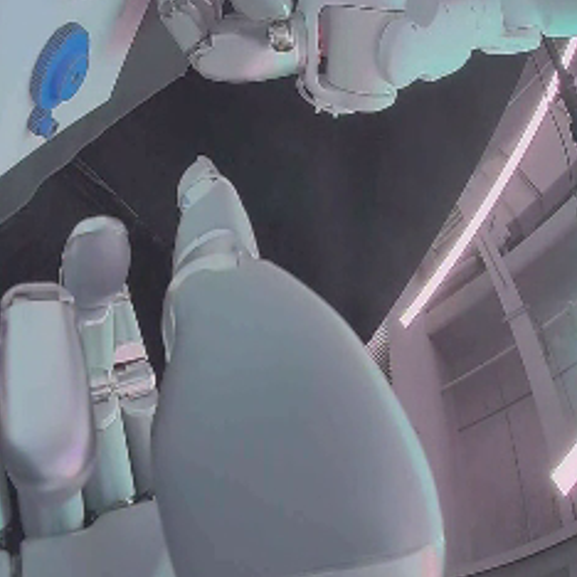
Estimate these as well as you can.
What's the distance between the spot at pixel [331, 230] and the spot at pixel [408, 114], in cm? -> 38.0 centimetres
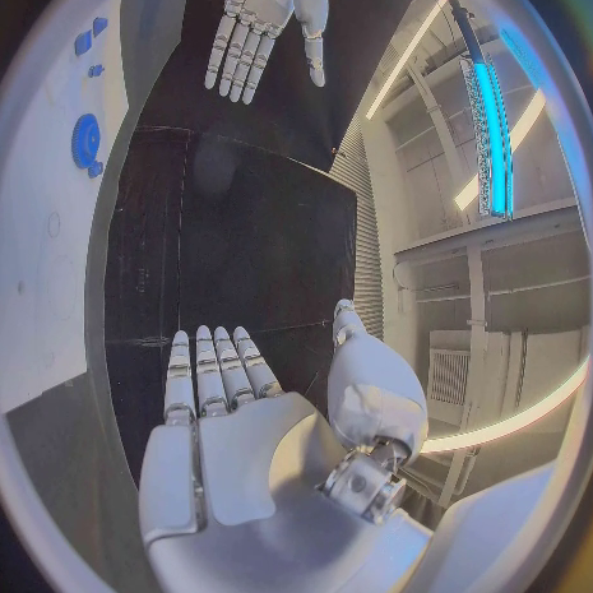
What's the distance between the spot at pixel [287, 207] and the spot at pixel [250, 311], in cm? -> 49.5 centimetres
